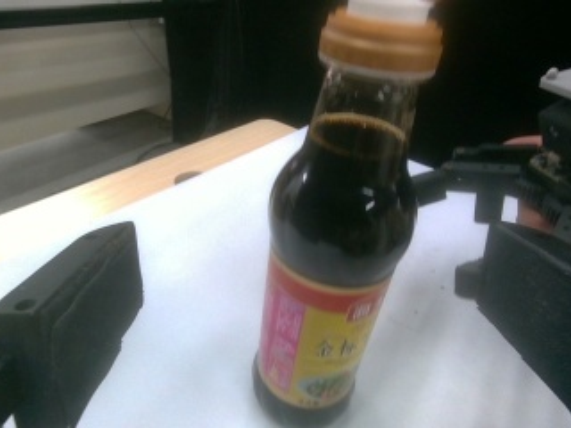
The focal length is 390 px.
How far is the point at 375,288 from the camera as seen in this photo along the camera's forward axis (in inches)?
6.72

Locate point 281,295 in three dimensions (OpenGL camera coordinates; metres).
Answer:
(-0.002, -0.038, -0.181)

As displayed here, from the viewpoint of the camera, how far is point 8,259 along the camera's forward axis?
329 millimetres

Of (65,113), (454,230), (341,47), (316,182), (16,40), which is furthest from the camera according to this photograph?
(65,113)

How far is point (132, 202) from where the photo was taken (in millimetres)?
449

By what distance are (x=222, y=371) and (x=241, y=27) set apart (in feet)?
4.392

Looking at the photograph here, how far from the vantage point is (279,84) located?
1331 millimetres

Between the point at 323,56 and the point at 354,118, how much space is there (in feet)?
0.077

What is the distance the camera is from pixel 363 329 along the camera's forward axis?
0.188 meters

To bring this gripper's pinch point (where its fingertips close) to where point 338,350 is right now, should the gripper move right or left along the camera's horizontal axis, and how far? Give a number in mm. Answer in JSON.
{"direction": "right", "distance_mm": 20}

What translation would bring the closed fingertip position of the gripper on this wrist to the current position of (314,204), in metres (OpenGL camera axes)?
(0.006, 0.011, -0.037)

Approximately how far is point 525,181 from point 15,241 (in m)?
0.442

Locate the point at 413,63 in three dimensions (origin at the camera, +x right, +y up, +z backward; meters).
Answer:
(0.040, 0.047, -0.122)

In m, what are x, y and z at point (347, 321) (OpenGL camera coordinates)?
(0.028, -0.049, -0.178)

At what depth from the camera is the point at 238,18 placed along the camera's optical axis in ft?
4.438

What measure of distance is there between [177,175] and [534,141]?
39.5cm

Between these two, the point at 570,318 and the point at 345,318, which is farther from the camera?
the point at 345,318

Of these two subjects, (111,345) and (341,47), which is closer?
(111,345)

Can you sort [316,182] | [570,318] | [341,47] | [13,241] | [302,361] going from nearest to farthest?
[570,318] → [341,47] → [316,182] → [302,361] → [13,241]

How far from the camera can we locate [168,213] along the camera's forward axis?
410 millimetres

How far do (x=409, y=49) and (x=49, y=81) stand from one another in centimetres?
157.8

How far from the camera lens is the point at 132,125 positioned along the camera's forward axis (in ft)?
6.940

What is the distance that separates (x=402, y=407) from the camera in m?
0.264

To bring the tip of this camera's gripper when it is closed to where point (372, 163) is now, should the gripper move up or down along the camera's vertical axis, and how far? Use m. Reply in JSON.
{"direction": "up", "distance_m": 0.026}

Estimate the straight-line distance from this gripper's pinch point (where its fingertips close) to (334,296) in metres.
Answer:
0.062

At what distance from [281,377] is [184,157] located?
40.7 cm
